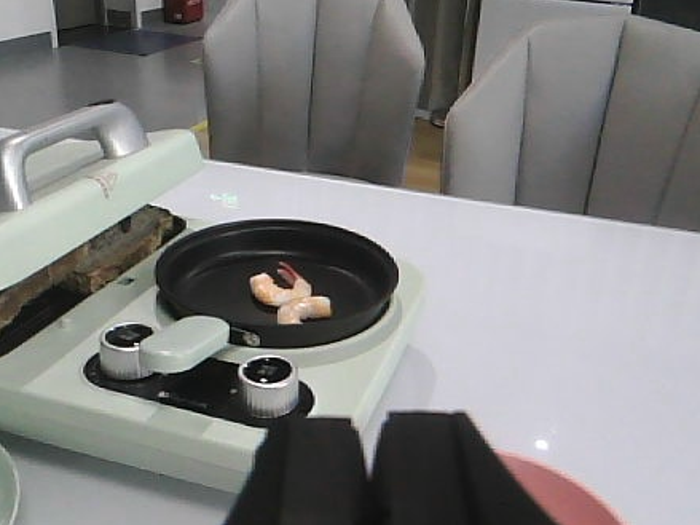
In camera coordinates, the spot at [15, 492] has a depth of 40.3 cm.
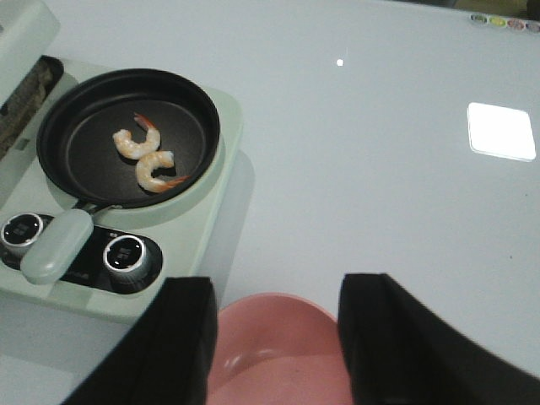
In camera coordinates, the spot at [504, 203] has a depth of 45.9 cm.
